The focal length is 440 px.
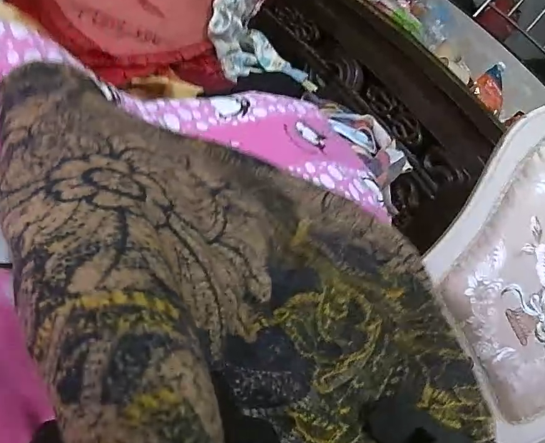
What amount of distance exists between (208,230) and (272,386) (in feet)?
0.184

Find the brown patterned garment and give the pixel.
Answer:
[193,246]

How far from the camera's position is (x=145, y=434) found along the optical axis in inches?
2.80

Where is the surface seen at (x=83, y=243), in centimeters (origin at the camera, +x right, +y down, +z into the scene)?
(-4.6, 0.5, 10.0)

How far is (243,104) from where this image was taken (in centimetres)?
54.3

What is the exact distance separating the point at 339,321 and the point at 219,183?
7.4 cm

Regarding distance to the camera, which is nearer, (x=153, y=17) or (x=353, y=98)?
(x=153, y=17)

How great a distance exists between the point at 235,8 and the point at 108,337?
0.784 meters

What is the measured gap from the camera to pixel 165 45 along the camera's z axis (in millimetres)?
632

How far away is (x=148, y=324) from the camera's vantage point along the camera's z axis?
88 millimetres

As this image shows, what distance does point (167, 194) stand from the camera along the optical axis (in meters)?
0.141

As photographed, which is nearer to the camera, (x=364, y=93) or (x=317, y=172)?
(x=317, y=172)

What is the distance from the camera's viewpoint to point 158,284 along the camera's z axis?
0.100 metres

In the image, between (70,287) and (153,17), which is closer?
(70,287)

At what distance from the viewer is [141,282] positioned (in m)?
0.097

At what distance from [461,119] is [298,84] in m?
0.371

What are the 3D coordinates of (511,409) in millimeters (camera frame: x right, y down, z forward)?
(411, 277, 594)

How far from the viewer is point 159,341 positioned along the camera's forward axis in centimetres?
8.6
